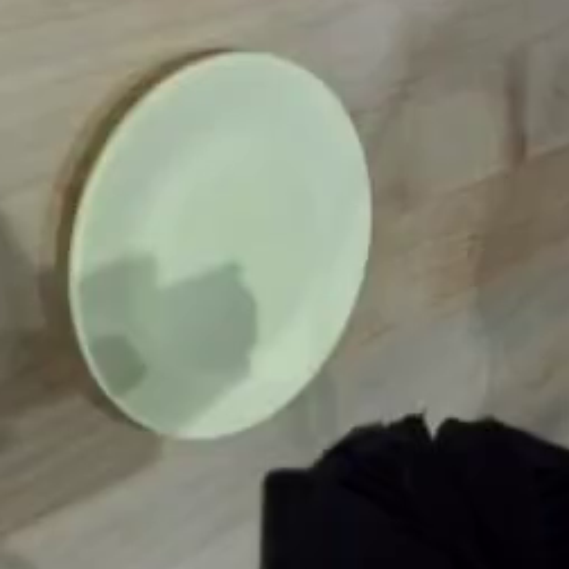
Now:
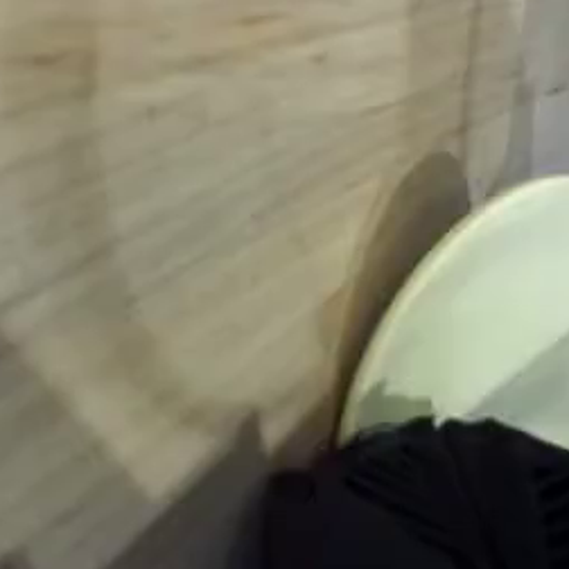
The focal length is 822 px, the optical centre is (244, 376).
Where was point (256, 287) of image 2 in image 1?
out of view
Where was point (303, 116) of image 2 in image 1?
out of view
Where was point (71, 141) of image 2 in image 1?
out of view
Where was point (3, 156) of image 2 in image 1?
out of view
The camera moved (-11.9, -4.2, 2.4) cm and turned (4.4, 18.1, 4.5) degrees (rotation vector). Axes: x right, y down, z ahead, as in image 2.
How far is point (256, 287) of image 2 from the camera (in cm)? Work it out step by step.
In image 1: out of view, so can't triangulate
Depth ≈ 14.1 cm
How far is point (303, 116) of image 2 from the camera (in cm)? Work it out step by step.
In image 1: out of view, so can't triangulate
Depth ≈ 14.3 cm
